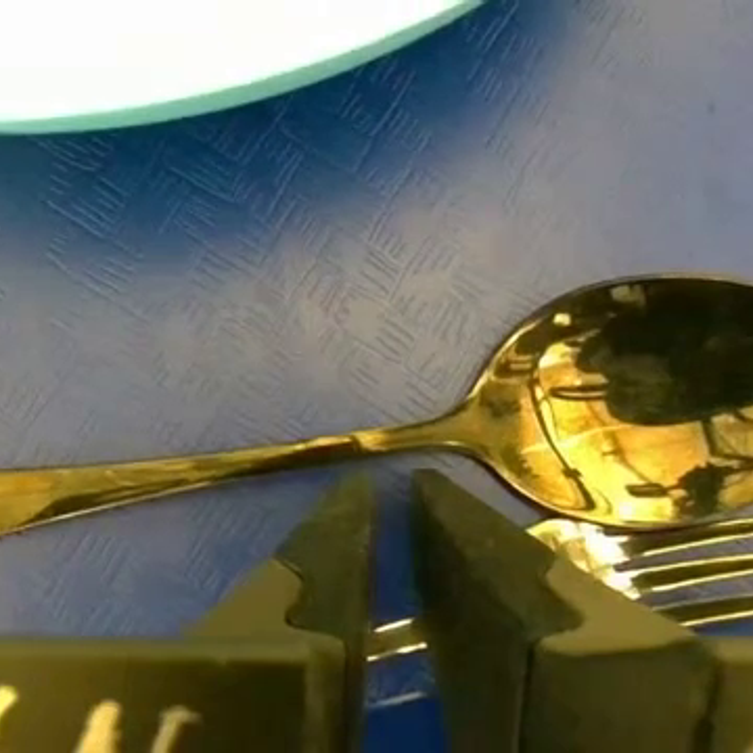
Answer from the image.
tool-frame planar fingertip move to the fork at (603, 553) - Right: 0.034 m, down: 0.007 m
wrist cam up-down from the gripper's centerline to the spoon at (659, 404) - Up: 0.015 m
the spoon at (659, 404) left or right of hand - Right
